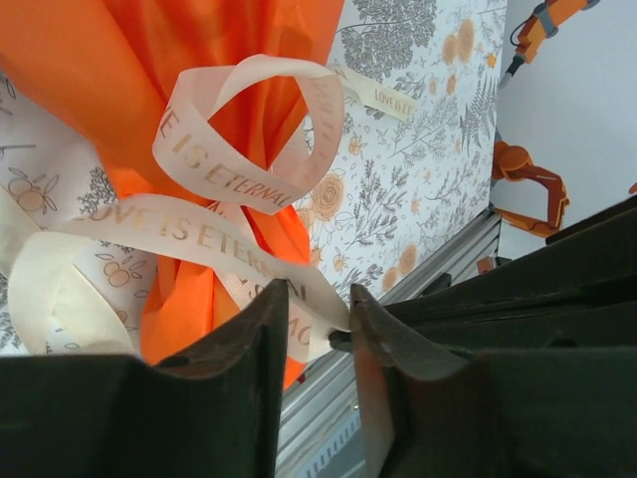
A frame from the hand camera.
Quick one: the ribbon at pixel (239, 179) or the spot at (166, 342), which is farther out from the camera?
A. the ribbon at pixel (239, 179) B. the spot at (166, 342)
B. the spot at (166, 342)
Which object lies further away from the lens, the spot at (278, 52) or the spot at (366, 25)?
A. the spot at (366, 25) B. the spot at (278, 52)
A. the spot at (366, 25)
Quick one: depth of the spot at (150, 186)?
A. 18.4 centimetres B. 11.6 centimetres C. 7.3 centimetres D. 4.6 centimetres
A. 18.4 centimetres
Does the spot at (291, 256) sit beyond the 50 centimetres mark from the camera?
A. Yes B. No
B. No
Hey, which is nearer the camera, the spot at (469, 130) or the spot at (376, 200)?
A. the spot at (376, 200) B. the spot at (469, 130)
A. the spot at (376, 200)
